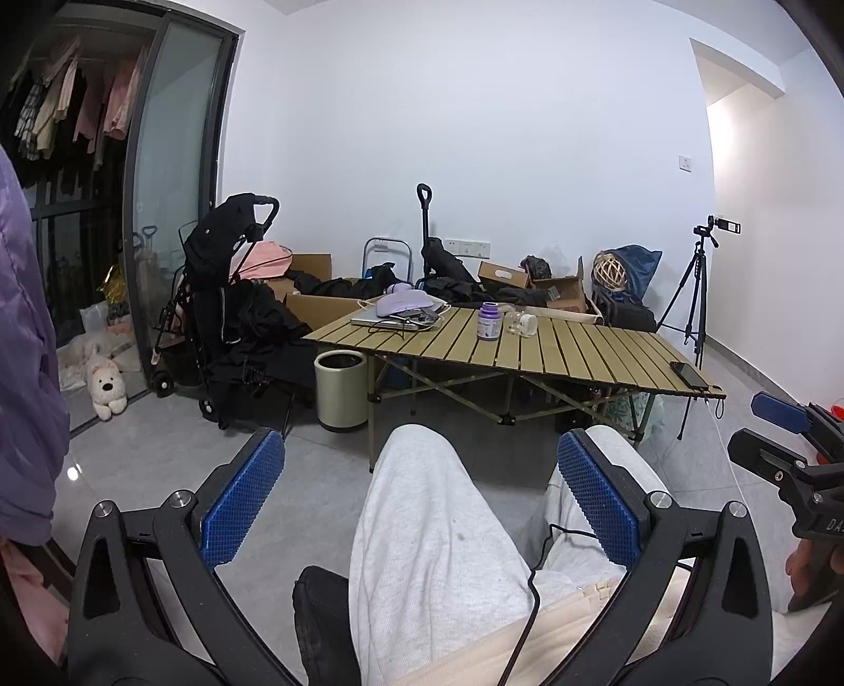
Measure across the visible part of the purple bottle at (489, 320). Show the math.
True span: about 10.4 cm
Edges: (488, 339), (491, 302)
Apparent span = sqrt((491 - 488)^2 + (339 - 302)^2) = 37 px
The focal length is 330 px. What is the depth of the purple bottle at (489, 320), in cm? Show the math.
Depth = focal length * true span / apparent span = 330 * 10.4 / 37 = 92.8 cm
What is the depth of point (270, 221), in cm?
132.4
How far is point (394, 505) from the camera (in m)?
0.319
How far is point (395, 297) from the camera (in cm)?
113.8
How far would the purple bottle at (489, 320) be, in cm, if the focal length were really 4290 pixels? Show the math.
Depth = focal length * true span / apparent span = 4290 * 10.4 / 37 = 1205.8 cm
